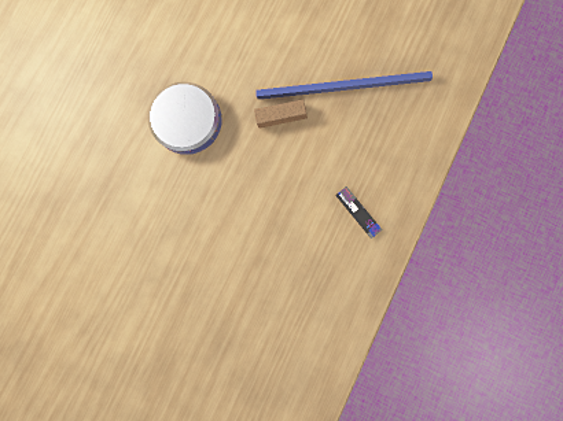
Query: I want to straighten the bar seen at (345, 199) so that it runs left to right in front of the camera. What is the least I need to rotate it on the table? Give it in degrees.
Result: 51 deg.
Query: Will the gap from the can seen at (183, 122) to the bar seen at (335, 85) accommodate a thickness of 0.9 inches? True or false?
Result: True.
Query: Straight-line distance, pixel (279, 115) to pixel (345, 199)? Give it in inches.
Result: 5.1 inches.
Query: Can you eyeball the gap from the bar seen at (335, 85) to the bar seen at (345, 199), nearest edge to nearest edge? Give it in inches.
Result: 4.7 inches.
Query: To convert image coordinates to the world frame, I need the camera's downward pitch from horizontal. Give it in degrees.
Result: 84 deg.
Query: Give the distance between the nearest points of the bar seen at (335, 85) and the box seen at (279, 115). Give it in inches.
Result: 0.5 inches.
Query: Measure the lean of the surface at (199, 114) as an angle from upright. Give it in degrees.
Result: 90 deg.
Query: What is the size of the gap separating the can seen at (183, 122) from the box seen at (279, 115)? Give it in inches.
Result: 1.7 inches.
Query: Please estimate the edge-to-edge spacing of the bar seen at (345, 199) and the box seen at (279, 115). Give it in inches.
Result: 3.8 inches.
